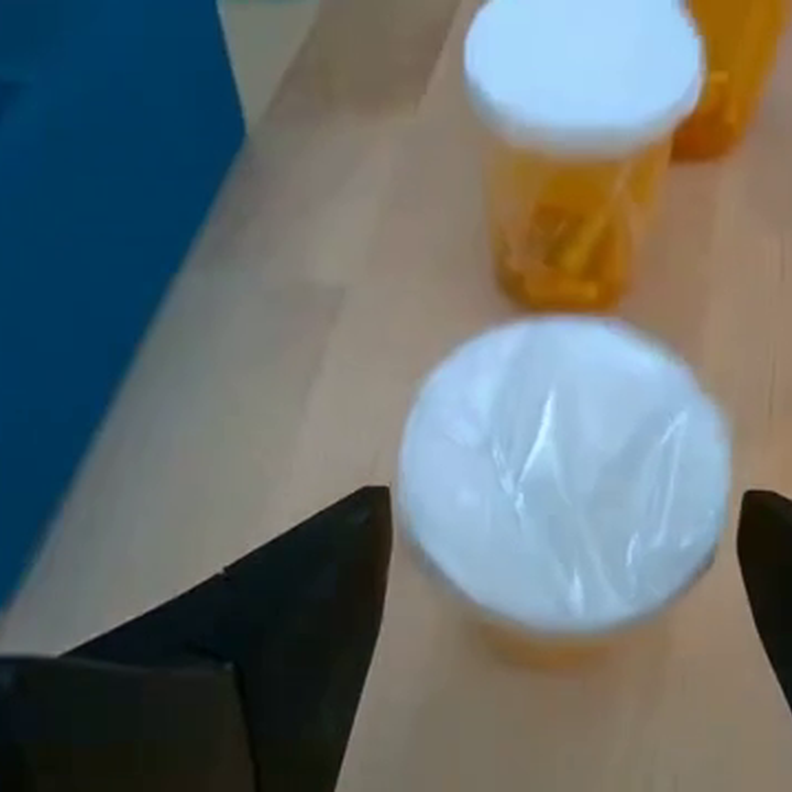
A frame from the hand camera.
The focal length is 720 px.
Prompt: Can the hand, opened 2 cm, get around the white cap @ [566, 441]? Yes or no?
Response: no

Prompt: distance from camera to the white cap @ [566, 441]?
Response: 10.0 cm

